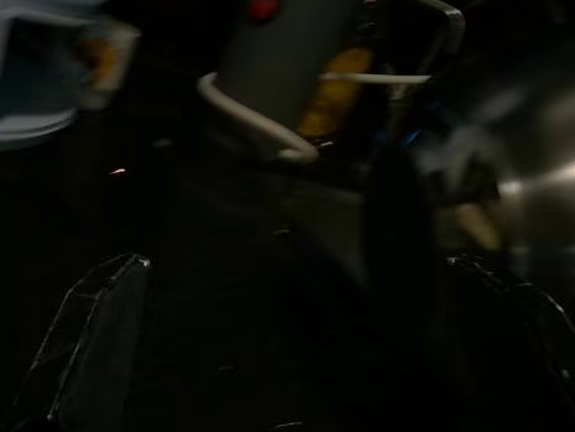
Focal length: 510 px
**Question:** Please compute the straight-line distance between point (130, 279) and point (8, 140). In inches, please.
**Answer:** It's about 10.5 in.

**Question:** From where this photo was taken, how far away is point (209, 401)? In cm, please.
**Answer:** Its depth is about 19.9 cm.

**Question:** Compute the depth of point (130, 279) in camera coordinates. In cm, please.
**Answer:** About 9.6 cm.

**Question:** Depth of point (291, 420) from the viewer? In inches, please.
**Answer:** That's 8.0 in.

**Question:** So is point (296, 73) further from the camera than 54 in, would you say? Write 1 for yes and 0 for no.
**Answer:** 0

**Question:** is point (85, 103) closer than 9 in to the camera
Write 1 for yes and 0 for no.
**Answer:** 0

